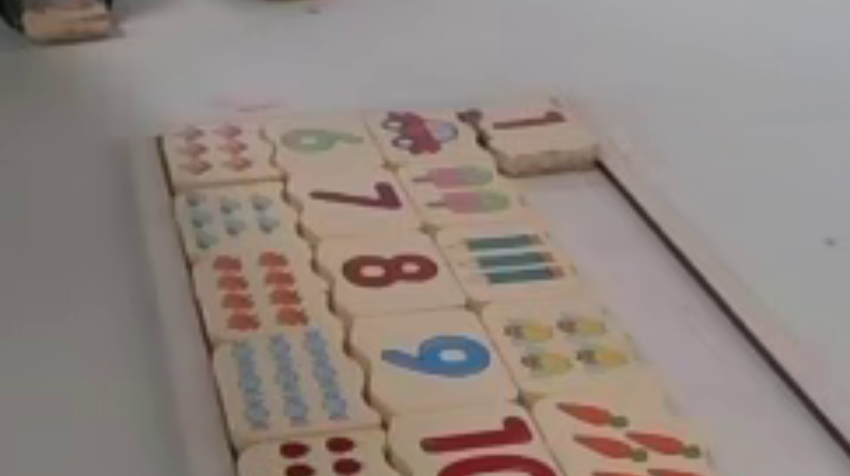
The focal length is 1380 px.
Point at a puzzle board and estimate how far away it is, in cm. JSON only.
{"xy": [722, 386], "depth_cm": 27.4}
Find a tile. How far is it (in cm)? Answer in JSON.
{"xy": [480, 467], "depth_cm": 24.7}
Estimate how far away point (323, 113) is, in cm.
38.2
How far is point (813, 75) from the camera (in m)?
0.42
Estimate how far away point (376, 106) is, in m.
0.40
